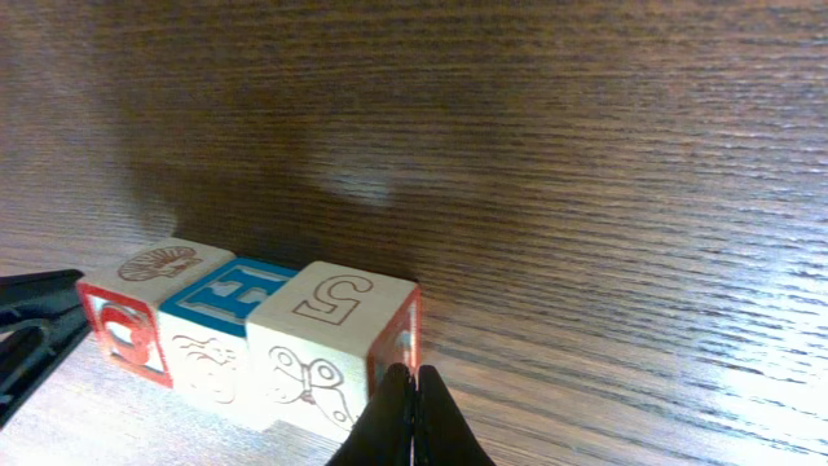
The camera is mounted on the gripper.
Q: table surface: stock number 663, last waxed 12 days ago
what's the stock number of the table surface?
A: 663
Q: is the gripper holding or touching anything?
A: looks like it's touching the blocks
Q: How far do the fingertips need to slide left or right to match up with the numbered block at pixel <331, 339>, in cm?
A: 1.6 centimeters left
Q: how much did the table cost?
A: can't tell from a photo
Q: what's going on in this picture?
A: three toy blocks with letters and pictures on them sit in a row on a dark wood-grain surface, with black gripper parts at the left and bottom edges.
